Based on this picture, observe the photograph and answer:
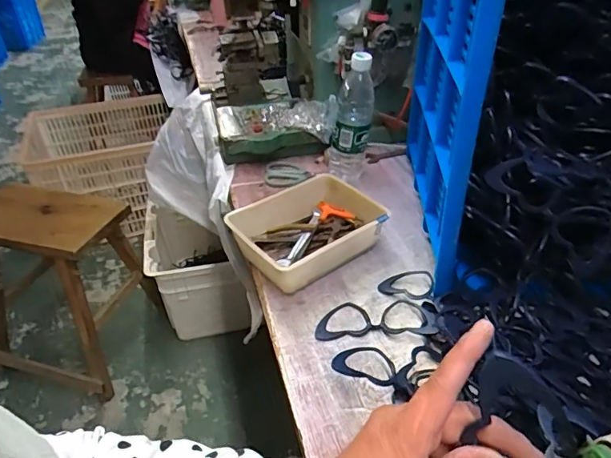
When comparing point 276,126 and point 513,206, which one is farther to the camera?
point 276,126

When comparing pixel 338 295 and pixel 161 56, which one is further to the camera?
pixel 161 56

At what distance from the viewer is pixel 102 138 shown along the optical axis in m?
2.108

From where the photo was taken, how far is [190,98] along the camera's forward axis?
46.47 inches

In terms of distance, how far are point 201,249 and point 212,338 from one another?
41.9cm

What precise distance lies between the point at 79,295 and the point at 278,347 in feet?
2.752

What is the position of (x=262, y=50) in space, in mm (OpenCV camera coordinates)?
(-92, -384, 1011)

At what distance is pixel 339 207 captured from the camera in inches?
29.50

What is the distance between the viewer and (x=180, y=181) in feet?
4.397

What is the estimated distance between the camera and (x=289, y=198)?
0.734 meters

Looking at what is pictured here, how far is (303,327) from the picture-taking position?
60.4cm

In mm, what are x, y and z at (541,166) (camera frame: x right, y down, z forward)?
(237, -63, 468)

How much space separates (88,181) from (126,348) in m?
0.671

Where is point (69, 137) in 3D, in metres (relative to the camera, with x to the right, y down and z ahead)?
(-1.013, -0.393, 2.039)

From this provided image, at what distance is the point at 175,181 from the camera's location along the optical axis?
1.345 m

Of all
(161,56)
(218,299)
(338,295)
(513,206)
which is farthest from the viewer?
(161,56)

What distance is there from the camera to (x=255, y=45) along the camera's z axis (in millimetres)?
1008

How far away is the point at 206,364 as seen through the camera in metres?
1.388

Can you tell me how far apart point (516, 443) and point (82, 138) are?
7.265 ft

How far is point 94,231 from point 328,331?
0.827 meters

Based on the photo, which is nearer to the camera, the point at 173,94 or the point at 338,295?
the point at 338,295

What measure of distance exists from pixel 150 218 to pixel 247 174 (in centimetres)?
71.8

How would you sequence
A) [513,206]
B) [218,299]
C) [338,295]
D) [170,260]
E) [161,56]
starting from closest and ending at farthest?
[513,206] < [338,295] < [218,299] < [170,260] < [161,56]
